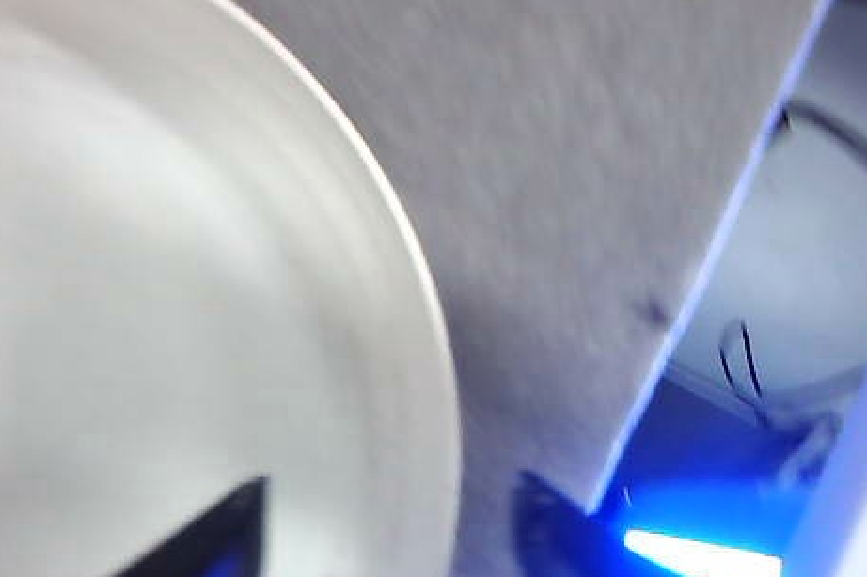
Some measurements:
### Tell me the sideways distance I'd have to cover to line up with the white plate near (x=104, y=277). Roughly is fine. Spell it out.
Six centimetres to the left

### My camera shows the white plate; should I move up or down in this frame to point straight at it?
Up

